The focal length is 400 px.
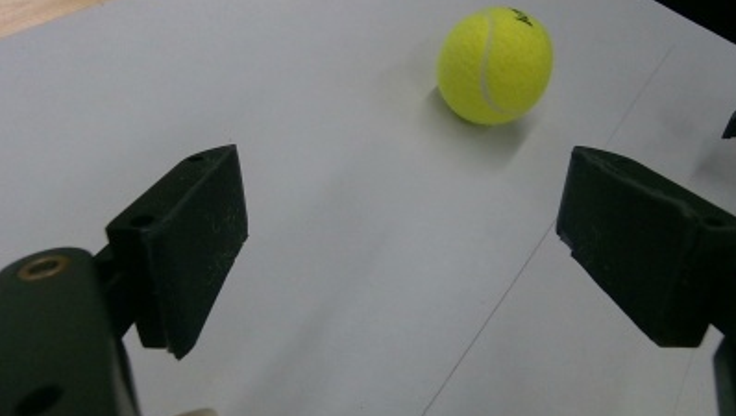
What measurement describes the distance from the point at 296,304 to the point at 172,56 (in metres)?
0.173

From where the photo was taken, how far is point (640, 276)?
78mm

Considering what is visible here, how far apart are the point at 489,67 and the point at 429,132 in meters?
0.053

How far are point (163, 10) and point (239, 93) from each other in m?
0.090

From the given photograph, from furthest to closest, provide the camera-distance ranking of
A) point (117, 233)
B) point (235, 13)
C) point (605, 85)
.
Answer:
point (605, 85) > point (235, 13) > point (117, 233)

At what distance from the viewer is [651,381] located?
0.191 meters

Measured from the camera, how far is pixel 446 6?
31.9cm

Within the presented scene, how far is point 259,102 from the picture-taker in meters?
0.238

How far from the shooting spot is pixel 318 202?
8.28 inches

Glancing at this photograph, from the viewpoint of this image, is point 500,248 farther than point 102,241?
Yes

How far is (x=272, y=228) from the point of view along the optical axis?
0.199 m

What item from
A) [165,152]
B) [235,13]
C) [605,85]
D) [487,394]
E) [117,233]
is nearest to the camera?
[117,233]

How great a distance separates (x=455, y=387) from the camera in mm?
175

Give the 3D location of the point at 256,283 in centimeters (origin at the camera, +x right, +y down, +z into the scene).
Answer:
(-5.1, 3.5, 18.4)

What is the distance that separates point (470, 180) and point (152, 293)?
19.2 centimetres

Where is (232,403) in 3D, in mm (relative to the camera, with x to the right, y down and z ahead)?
(-54, 77, 160)

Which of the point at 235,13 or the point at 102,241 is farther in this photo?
the point at 235,13

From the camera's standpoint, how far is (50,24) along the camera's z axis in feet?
0.799

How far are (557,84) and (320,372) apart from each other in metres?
0.260

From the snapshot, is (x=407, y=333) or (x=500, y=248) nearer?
(x=407, y=333)

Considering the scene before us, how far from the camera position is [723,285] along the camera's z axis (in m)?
0.069

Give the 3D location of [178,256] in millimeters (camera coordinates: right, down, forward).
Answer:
(-34, 9, 73)

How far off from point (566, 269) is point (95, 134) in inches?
10.23
